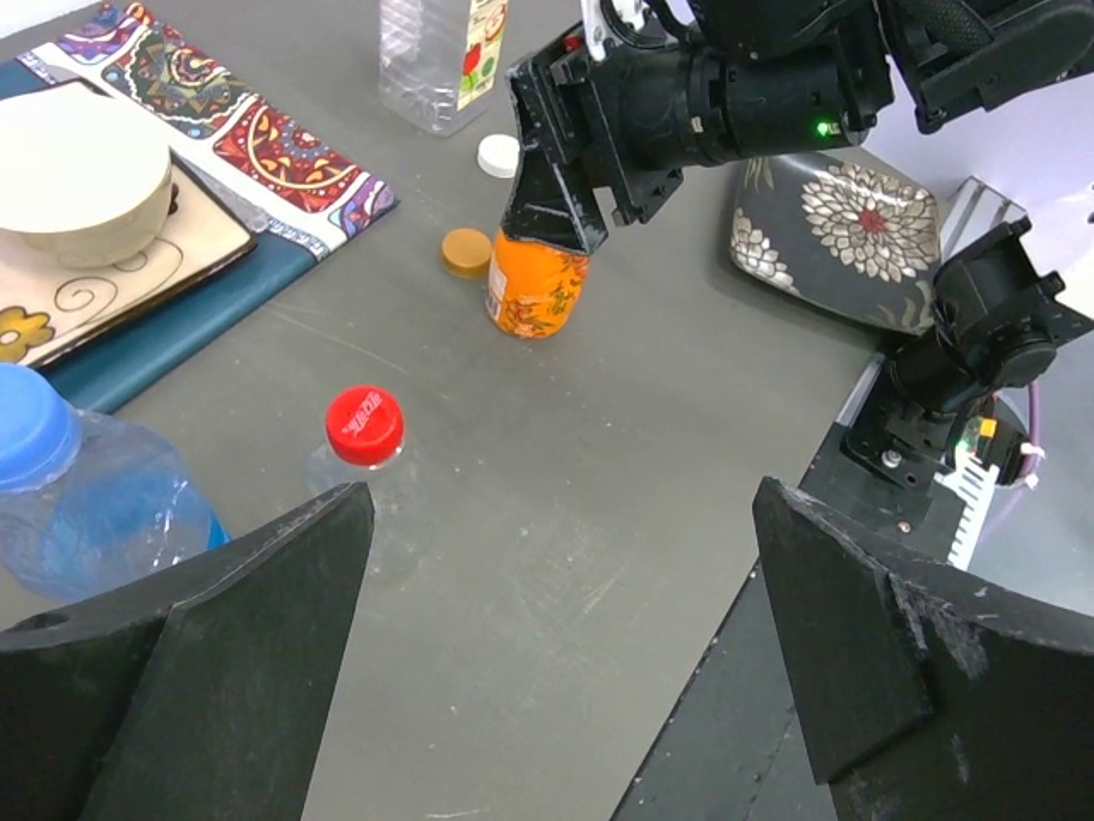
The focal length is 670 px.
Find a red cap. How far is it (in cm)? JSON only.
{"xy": [366, 426], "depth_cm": 26.1}
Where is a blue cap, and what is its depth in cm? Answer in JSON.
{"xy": [40, 423], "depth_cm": 17.8}
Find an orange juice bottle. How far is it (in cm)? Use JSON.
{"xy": [537, 281], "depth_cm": 43.2}
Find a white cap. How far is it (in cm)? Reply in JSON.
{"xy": [499, 153], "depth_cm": 56.6}
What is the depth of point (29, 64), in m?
0.511
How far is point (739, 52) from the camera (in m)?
0.254
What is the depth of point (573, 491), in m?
0.442
